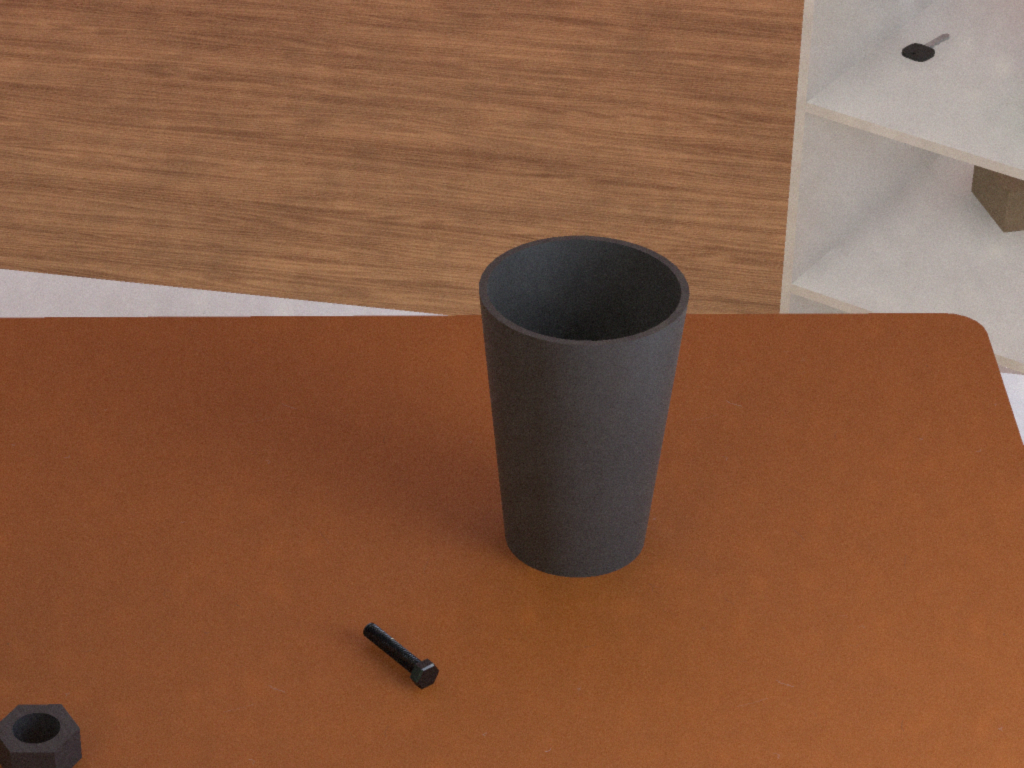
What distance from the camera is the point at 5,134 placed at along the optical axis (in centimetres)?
285.8

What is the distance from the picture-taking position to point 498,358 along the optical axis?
1.078 m

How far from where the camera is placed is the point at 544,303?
1123mm

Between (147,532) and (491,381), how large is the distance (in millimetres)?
152

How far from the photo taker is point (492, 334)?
1.074 m

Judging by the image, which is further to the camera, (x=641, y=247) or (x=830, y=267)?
(x=830, y=267)

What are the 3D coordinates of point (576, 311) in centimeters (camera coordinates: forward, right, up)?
(112.7, 2.4, 2.7)

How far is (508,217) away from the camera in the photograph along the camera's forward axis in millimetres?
2742

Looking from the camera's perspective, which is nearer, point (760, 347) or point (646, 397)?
point (646, 397)

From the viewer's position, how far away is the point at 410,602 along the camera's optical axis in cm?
110.8

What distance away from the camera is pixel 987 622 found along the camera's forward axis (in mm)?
1104

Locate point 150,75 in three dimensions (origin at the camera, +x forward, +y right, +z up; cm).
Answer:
(296.6, -35.9, 30.7)

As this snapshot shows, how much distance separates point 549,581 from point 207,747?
0.509 ft

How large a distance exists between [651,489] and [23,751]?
25.7 cm

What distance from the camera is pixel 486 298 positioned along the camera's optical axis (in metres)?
1.077

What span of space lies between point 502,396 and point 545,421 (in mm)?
20

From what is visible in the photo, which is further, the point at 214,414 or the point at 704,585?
the point at 214,414

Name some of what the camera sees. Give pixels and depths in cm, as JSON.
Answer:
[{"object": "cup", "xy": [580, 394], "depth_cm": 106.6}]
